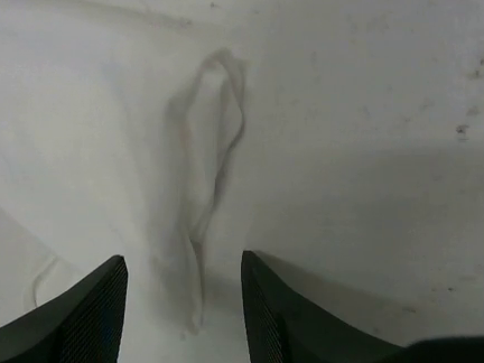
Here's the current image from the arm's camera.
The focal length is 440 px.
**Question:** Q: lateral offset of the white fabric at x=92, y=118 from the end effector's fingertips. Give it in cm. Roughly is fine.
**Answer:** 4 centimeters left

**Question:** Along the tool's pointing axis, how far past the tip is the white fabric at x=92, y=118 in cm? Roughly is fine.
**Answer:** 7 centimeters

